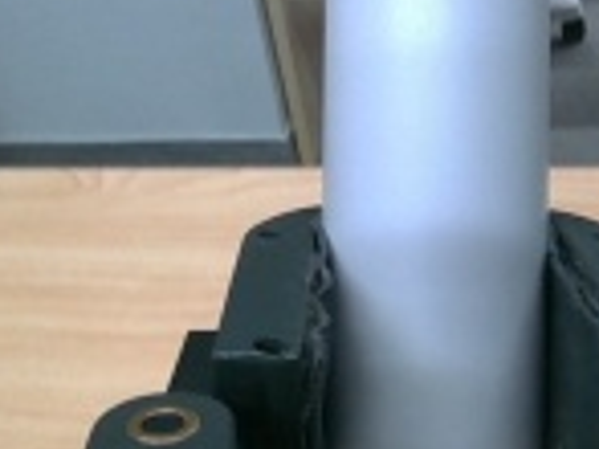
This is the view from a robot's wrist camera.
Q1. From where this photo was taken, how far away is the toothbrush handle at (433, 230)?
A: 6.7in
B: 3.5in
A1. B: 3.5in

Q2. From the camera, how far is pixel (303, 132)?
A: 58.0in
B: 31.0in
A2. A: 58.0in

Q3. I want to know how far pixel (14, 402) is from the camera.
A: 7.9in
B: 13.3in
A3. B: 13.3in

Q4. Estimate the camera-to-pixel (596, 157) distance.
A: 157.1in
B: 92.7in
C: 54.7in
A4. C: 54.7in

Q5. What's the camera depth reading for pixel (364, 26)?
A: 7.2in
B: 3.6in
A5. B: 3.6in

